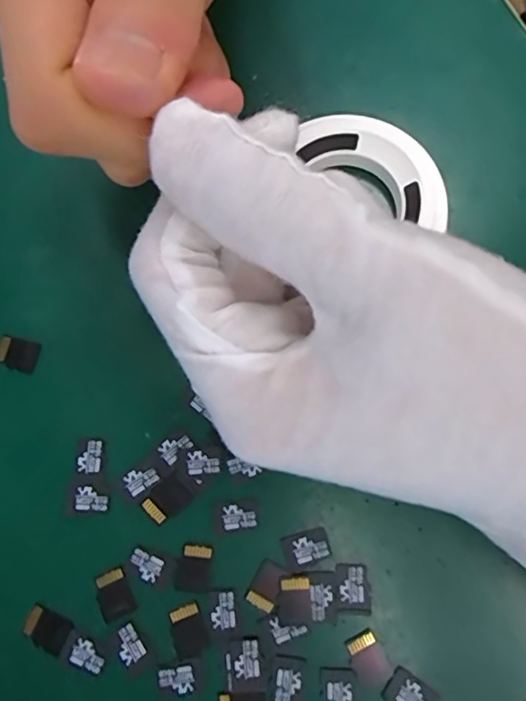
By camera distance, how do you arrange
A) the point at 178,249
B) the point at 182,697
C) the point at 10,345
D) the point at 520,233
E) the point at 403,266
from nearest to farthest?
the point at 403,266 < the point at 178,249 < the point at 182,697 < the point at 10,345 < the point at 520,233

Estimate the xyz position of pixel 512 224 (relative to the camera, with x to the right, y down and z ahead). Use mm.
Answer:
(141, -71, 305)

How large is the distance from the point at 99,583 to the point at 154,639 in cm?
2.5

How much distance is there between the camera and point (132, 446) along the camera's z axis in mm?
184

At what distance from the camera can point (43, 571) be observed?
17.6 centimetres

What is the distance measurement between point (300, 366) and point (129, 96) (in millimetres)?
64

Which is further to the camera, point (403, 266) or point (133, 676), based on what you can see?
point (133, 676)

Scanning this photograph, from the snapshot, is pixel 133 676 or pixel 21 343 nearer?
pixel 133 676

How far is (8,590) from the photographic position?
175 millimetres

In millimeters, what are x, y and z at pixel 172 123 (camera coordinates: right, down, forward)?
(-18, -44, 105)

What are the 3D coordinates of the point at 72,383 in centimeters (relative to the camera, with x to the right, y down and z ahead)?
(-6.6, 1.2, 18.8)

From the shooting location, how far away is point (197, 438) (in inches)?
7.21

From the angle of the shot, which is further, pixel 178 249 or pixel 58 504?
pixel 58 504

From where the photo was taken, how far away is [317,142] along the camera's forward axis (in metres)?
0.19

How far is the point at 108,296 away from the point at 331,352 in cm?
10.9

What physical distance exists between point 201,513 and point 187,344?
0.08 m

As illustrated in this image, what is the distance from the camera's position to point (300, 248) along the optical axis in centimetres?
10.5

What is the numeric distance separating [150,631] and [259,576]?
3.8cm

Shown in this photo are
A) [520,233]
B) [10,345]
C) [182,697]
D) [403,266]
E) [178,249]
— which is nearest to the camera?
[403,266]

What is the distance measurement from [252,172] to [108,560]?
5.29 inches

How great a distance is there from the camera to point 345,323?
109 mm

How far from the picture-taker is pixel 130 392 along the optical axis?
187 millimetres

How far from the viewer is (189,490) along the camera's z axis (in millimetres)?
180
